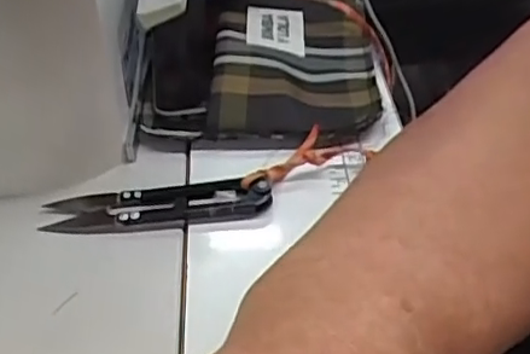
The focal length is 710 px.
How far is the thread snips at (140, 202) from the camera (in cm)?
32.0
